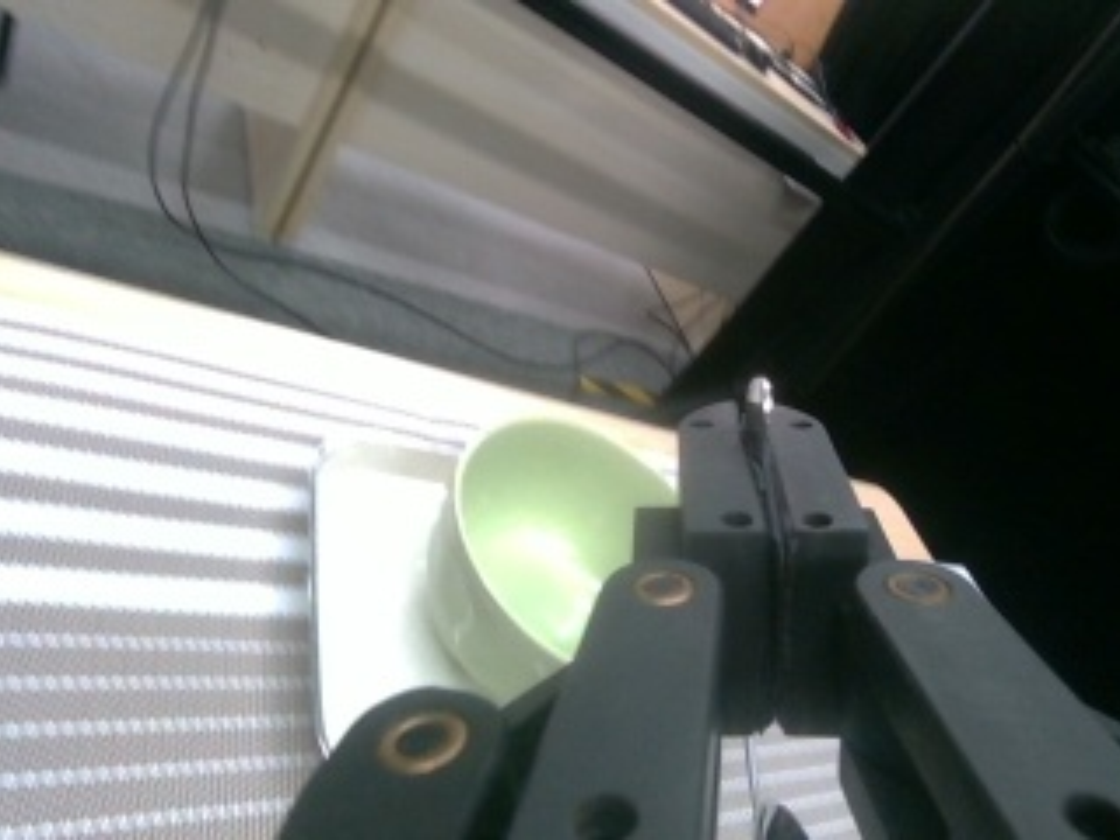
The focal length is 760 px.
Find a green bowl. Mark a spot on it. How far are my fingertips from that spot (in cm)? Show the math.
Where the fingertips would meet: at (742, 463), depth: about 11.2 cm
Green bowl: at (551, 495), depth: about 32.7 cm
Forward = object depth - fingertip depth = 32.7 - 11.2 = 21.5 cm
Right of the fingertips: about -6.2 cm
Down from the fingertips: about 2.6 cm
Straight-line distance = sqrt(forward^2 + right^2 + down^2) = sqrt(21.5^2 + (-6.2)^2 + 2.6^2) = 22.5 cm
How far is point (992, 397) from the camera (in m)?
1.524
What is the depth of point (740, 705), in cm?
7.9
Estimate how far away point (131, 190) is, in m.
1.273
